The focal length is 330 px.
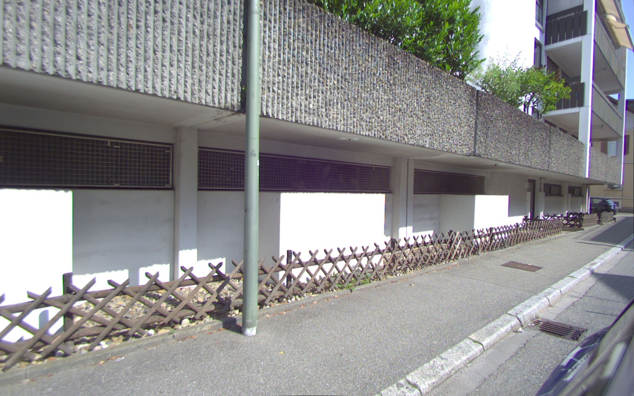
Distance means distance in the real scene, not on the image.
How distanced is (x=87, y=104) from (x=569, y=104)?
54.3ft

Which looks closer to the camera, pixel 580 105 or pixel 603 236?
pixel 603 236

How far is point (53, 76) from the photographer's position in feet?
7.84

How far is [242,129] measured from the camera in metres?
4.60

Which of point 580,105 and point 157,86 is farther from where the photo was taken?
point 580,105

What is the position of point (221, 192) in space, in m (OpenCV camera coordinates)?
(-1.39, -0.03, 4.96)

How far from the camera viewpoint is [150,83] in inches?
103

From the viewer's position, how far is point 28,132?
3535 mm

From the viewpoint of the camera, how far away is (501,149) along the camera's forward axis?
733 cm

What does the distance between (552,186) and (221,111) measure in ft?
60.4

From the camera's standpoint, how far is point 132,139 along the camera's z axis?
414 cm

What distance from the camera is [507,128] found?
7.52 meters

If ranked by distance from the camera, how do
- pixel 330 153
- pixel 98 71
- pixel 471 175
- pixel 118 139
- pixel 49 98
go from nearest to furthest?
pixel 98 71 < pixel 49 98 < pixel 118 139 < pixel 330 153 < pixel 471 175

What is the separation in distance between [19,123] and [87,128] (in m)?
0.59

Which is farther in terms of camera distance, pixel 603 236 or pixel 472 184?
pixel 603 236

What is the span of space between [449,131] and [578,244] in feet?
23.4

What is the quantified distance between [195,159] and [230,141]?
708mm

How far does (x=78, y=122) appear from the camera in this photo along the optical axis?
3769 millimetres

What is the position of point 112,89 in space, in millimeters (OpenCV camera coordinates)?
(-1667, -837, 2727)

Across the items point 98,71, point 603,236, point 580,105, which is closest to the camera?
point 98,71

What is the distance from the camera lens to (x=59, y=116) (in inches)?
144

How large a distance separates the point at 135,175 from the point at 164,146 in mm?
522

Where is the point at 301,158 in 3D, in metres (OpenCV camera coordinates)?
(-0.20, -0.62, 5.95)
